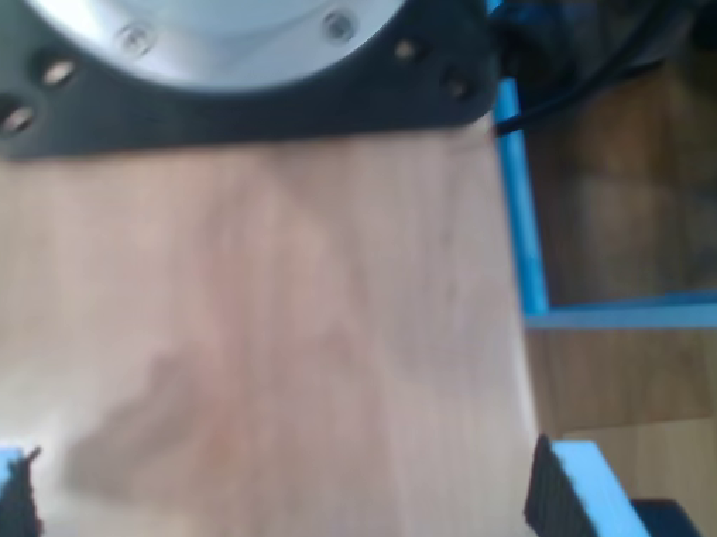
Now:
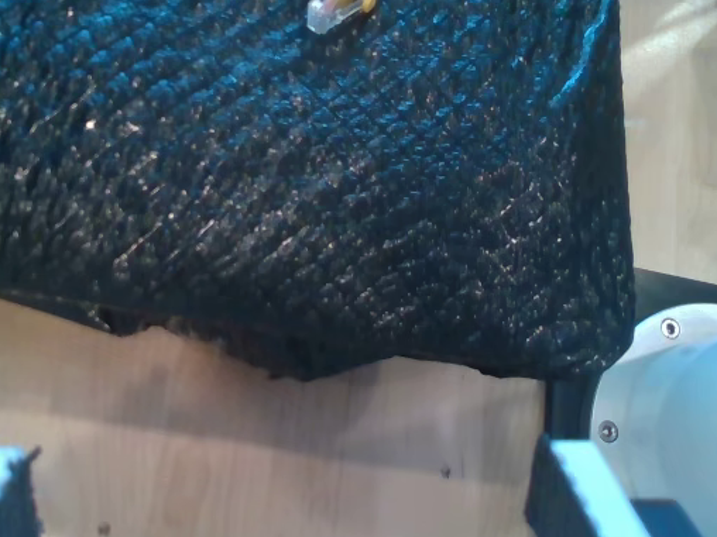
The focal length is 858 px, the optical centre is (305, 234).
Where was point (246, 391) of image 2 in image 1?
out of view
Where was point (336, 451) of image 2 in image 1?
out of view
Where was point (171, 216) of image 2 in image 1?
out of view
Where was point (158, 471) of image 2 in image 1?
out of view
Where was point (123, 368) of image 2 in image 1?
out of view
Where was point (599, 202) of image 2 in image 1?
out of view
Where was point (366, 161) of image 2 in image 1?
out of view
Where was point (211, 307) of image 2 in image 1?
out of view
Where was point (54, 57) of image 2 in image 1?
out of view
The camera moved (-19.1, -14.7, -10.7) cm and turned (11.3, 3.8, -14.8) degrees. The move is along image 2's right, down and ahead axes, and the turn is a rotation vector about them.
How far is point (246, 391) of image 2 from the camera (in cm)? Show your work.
Same point in image 1: out of view, so can't triangulate
Estimated depth ~ 33.2 cm
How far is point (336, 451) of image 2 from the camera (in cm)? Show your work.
Same point in image 1: out of view, so can't triangulate
Estimated depth ~ 33.3 cm
